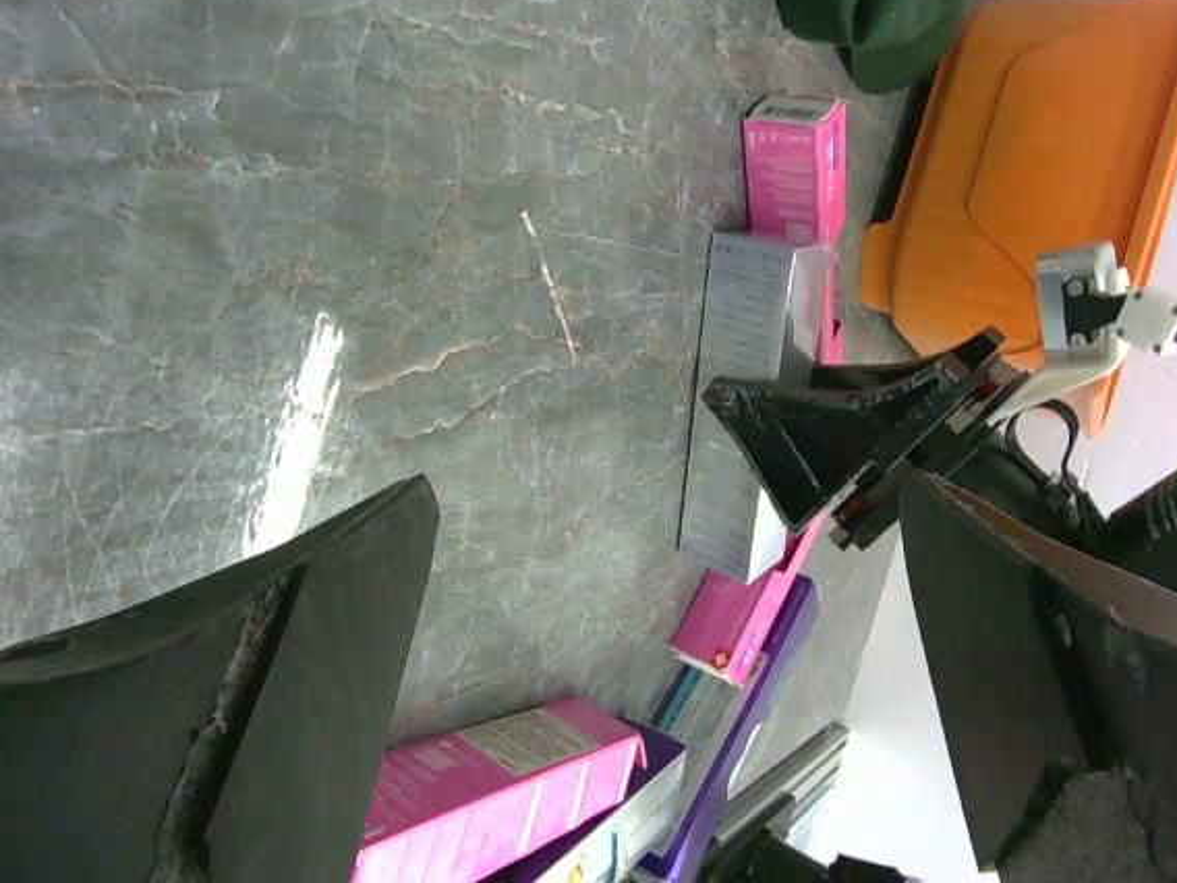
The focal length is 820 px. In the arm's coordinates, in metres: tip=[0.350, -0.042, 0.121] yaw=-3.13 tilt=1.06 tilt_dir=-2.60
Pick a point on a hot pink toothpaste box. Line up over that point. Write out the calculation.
Hot pink toothpaste box: pixel (467, 801)
Going straight down, the gripper lands at: (292, 365)
Offset right in the image ≈ 0.010 m
Offset up in the image ≈ -0.148 m
Image right, in the arm's axes = (cos(yaw), sin(yaw)) = (cos(-3.13), sin(-3.13)) = (-1.000, -0.012)
Image up, in the arm's axes = (-sin(yaw), cos(yaw)) = (0.012, -1.000)
Move = offset right · image right + offset up · image up = 0.010 · (-1.000, -0.012) + (-0.148) · (0.012, -1.000) = (-0.012, 0.148) m
Goal = tip + move = (0.350, -0.042) + (-0.012, 0.148) = (0.338, 0.106) m
Distance to move = √((-0.012)² + 0.148²) = 0.148 m
Already lined up (within 0.02 m)? 0.148 ≥ 0.02, so no
